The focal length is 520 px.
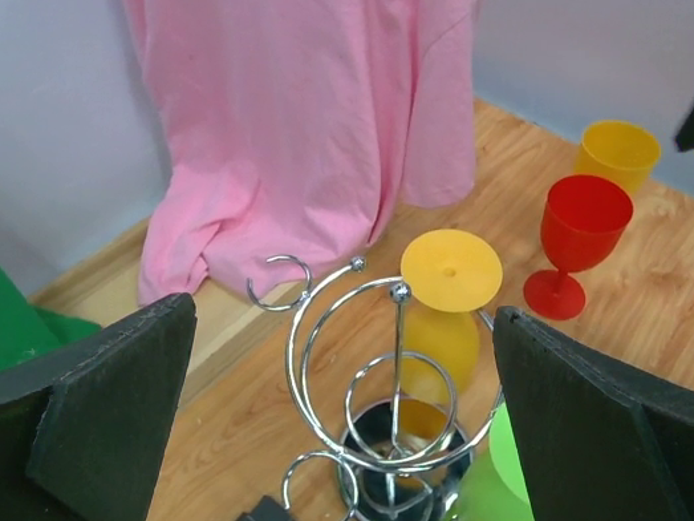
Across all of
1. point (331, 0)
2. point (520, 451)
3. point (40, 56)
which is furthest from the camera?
point (40, 56)

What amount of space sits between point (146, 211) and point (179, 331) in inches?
27.93

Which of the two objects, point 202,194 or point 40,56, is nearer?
point 40,56

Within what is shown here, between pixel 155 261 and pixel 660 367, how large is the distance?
62.3 centimetres

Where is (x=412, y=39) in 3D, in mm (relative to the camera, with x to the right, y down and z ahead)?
(59, -199, 461)

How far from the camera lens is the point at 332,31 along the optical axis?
0.47m

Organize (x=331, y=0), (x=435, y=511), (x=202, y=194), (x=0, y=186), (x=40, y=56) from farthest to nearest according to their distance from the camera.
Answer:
(x=202, y=194) → (x=0, y=186) → (x=40, y=56) → (x=435, y=511) → (x=331, y=0)

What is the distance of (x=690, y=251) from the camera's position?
0.68 m

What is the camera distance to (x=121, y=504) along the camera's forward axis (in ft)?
0.34

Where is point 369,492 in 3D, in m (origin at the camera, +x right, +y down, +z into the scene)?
(0.022, 0.226, 0.510)

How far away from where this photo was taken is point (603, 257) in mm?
535

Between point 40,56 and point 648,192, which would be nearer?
point 40,56

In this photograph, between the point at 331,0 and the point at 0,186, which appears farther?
the point at 0,186

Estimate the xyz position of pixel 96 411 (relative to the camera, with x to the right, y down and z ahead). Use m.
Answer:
(-0.046, 0.027, 0.094)

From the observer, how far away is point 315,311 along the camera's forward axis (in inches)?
25.86

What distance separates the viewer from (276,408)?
0.58 metres

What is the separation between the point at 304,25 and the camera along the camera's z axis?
48.0 centimetres

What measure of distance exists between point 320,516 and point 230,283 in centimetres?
29.4

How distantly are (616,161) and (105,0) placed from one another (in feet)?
2.06

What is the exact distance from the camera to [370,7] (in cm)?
45.0

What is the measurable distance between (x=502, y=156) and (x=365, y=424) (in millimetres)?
477

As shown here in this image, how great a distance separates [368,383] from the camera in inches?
23.45

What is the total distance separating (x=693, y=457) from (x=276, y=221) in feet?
2.12
